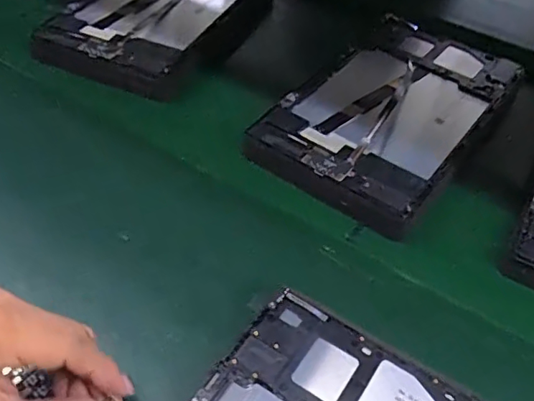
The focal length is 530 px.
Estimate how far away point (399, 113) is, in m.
0.44
